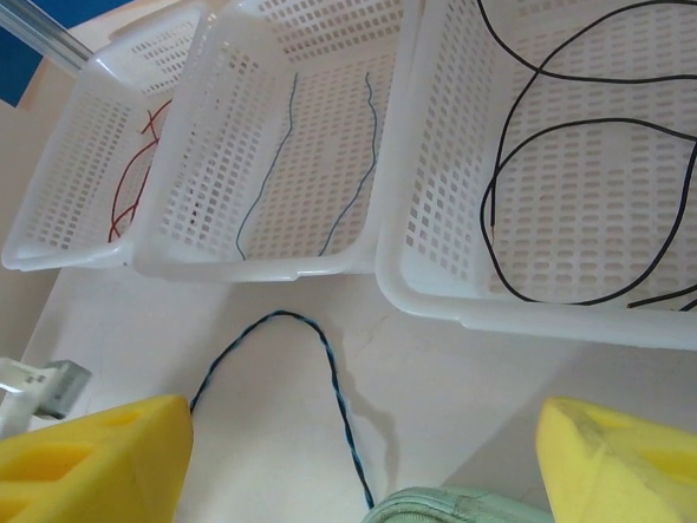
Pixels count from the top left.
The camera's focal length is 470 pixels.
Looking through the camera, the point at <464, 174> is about 37.1 centimetres away.
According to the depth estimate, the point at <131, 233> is 45.4 centimetres from the camera.
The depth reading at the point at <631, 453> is 6.8 centimetres.
